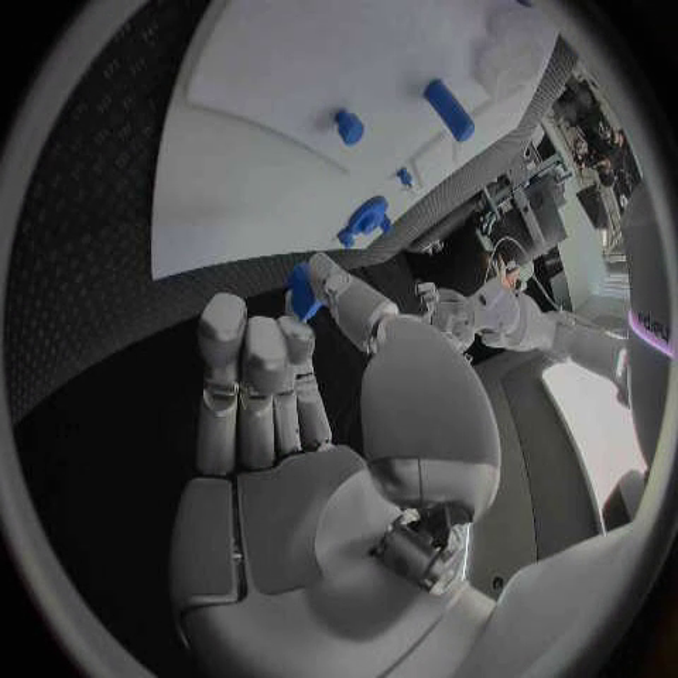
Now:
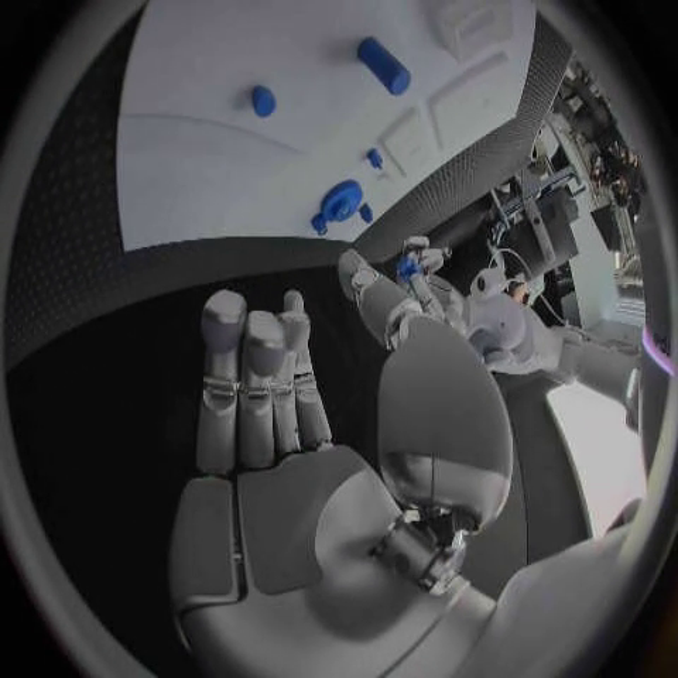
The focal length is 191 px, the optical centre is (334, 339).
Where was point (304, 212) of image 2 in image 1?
[332, 228]
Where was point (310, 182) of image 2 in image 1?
[346, 200]
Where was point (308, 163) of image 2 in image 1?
[350, 182]
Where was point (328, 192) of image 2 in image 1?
[358, 209]
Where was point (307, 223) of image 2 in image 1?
[334, 238]
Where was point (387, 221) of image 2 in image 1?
[396, 226]
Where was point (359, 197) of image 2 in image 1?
[384, 210]
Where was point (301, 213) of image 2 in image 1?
[329, 229]
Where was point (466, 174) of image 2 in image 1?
[468, 178]
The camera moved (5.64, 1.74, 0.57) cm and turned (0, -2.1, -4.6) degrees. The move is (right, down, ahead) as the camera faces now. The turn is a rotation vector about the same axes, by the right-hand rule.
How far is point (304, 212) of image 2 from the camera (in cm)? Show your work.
Match in image 1: (332, 228)
Lens distortion: too large to triangulate
Estimated depth ≈ 22.7 cm
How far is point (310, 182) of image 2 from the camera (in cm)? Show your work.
Match in image 1: (346, 200)
Lens distortion: too large to triangulate
Estimated depth ≈ 18.1 cm
